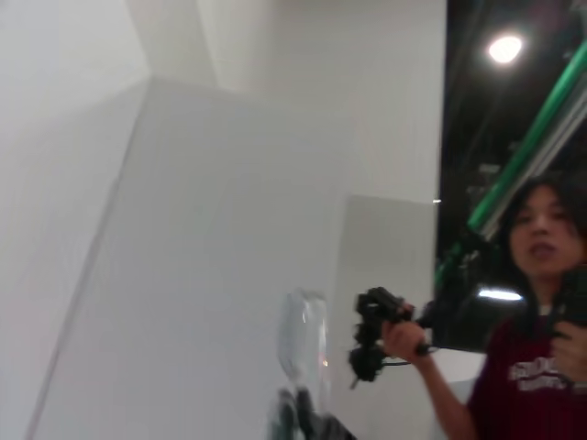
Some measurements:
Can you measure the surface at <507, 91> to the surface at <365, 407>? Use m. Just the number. 4.33
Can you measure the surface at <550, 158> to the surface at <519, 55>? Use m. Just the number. 0.94
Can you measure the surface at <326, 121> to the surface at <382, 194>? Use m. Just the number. 1.30
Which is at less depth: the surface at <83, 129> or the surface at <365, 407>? surface at <83, 129>
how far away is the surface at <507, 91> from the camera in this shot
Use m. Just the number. 5.37
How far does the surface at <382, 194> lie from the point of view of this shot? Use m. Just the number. 2.36
